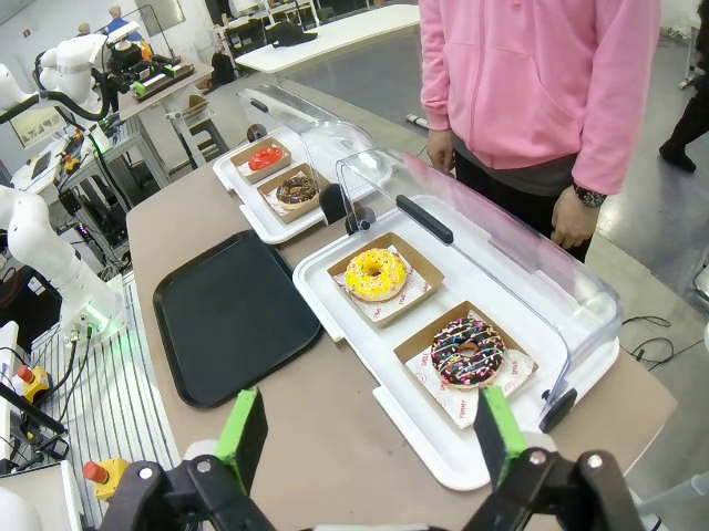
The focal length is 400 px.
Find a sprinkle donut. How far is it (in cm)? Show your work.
Pixel: (466, 349)
Endpoints: (431, 353), (503, 353)
Size in pixels = 503 - 431 = 72 px
Actual size ≈ 9.1 cm
Distance from the camera = focal length × actual size / size in pixels = 400 × 9.1 / 72 = 50.6 cm
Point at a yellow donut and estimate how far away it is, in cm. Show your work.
Pixel: (374, 277)
Endpoints: (346, 275), (406, 275)
Size in pixels = 406 - 346 = 60 px
Actual size ≈ 9.2 cm
Distance from the camera = focal length × actual size / size in pixels = 400 × 9.2 / 60 = 61.3 cm
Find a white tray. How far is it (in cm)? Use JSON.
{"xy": [449, 450], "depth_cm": 43.1}
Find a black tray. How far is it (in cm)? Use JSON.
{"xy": [235, 318], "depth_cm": 66.2}
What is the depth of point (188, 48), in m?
4.368
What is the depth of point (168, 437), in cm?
69.0
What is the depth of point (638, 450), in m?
0.362
